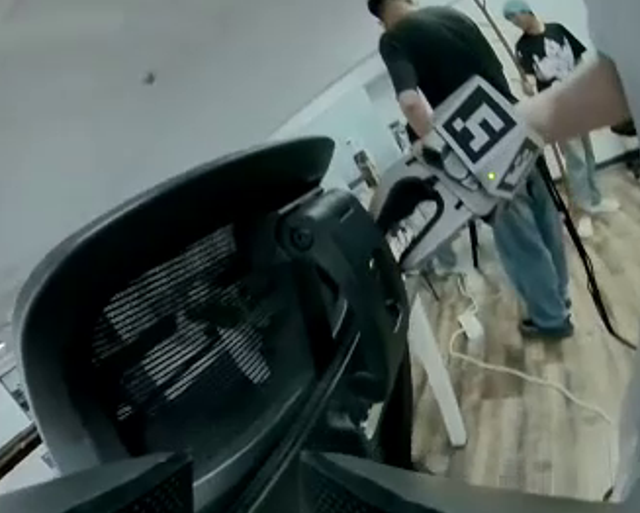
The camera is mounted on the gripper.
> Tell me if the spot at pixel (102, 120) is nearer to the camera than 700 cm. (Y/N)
Y
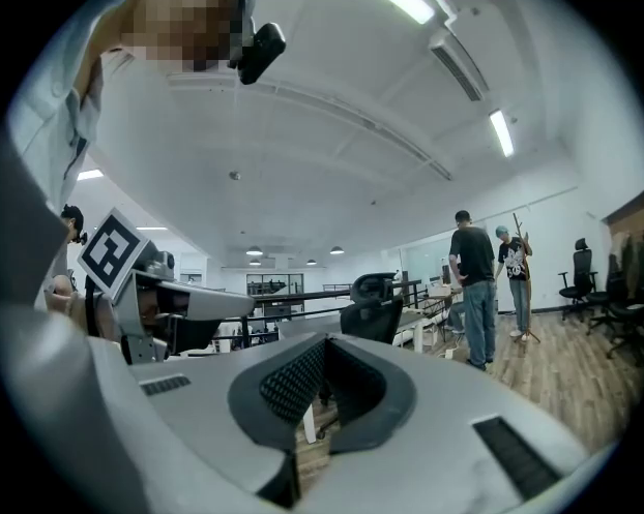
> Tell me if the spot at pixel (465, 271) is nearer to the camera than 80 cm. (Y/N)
N
